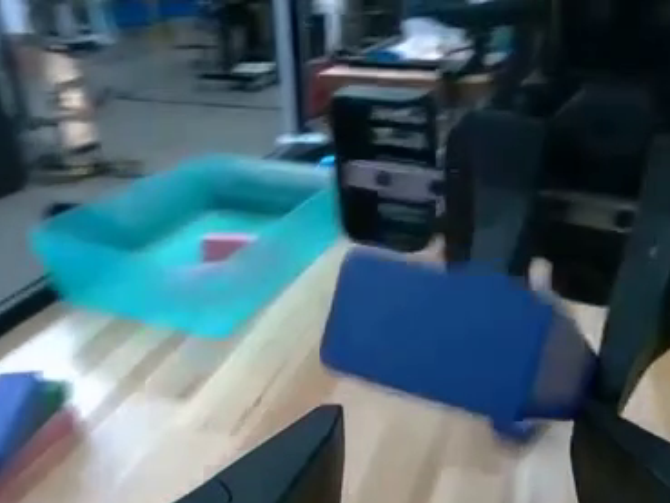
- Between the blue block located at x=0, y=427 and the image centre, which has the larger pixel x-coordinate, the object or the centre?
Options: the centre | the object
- the centre
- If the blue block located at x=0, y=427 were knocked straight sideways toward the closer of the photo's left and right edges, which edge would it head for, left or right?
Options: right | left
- left
